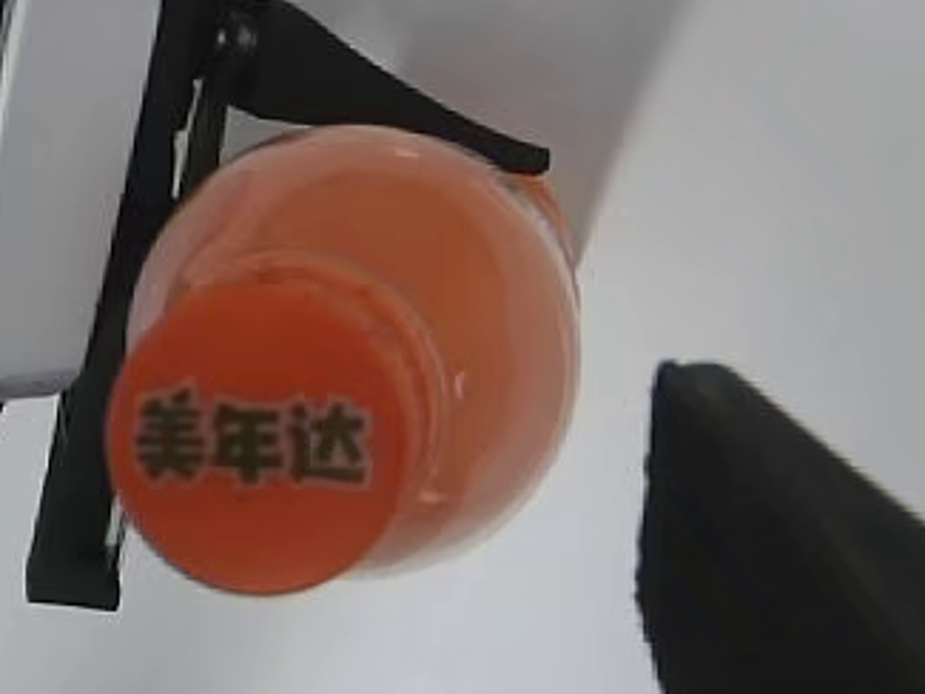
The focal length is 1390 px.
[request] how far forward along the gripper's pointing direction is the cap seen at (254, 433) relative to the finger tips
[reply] 0.007 meters
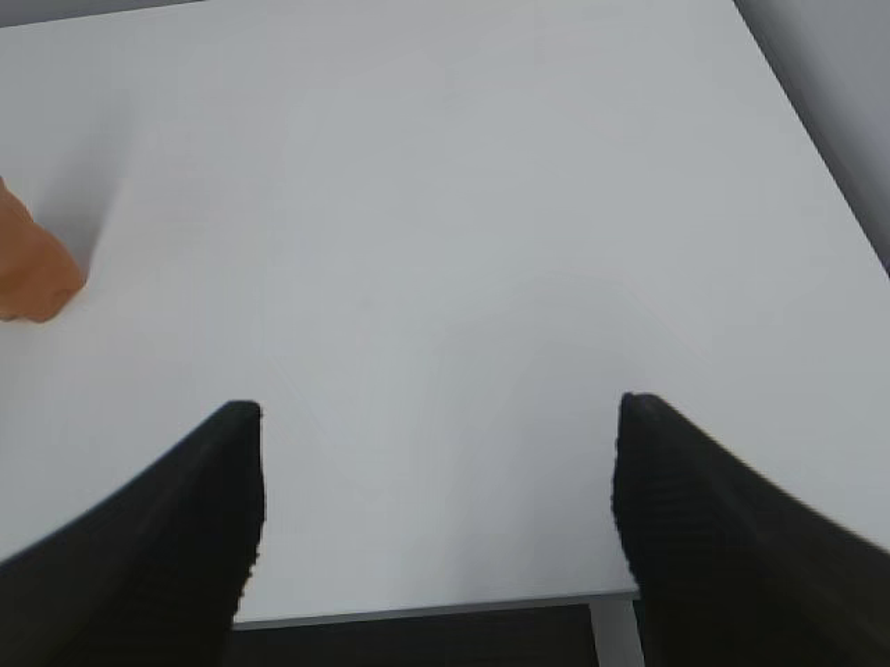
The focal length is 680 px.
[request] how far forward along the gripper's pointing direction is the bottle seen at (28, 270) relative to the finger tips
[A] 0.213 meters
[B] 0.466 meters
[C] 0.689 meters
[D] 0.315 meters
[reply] D
